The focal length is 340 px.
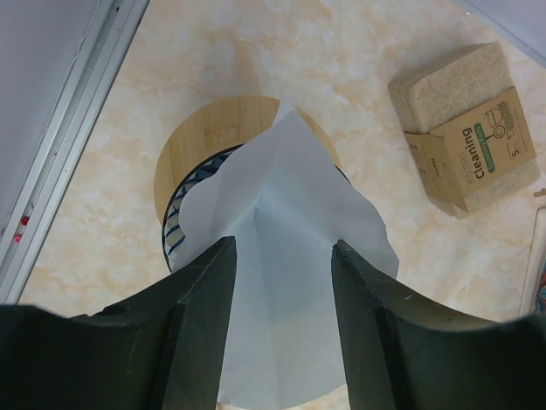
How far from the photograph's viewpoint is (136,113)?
13.09 inches

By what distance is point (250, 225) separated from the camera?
0.148 m

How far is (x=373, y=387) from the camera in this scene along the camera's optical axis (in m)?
0.079

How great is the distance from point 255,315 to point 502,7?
40.1cm

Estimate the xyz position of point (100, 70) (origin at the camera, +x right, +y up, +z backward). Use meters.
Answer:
(-0.168, 0.131, -0.331)

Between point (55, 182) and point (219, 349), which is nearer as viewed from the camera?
point (219, 349)

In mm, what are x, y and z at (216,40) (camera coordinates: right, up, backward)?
(-55, 158, -328)

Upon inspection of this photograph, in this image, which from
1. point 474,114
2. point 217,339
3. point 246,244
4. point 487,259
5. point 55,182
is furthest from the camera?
point 487,259

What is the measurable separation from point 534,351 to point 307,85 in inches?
13.44

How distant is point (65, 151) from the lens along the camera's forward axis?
341 mm

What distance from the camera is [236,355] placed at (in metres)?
0.146

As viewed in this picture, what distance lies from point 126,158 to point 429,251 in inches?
13.84

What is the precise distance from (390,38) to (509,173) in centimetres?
18.2

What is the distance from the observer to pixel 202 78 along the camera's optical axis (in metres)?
0.333

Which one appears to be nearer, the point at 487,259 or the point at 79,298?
the point at 79,298

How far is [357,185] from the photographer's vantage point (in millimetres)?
373

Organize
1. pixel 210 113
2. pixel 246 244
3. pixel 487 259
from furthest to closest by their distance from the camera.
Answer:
pixel 487 259
pixel 210 113
pixel 246 244

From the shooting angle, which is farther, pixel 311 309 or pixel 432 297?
pixel 432 297

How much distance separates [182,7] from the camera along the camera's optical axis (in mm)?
318

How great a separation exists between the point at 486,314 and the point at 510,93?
273mm

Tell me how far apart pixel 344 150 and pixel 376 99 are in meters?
0.063

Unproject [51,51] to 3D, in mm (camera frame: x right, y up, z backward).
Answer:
(-201, 139, -310)

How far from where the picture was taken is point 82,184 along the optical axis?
0.341 metres
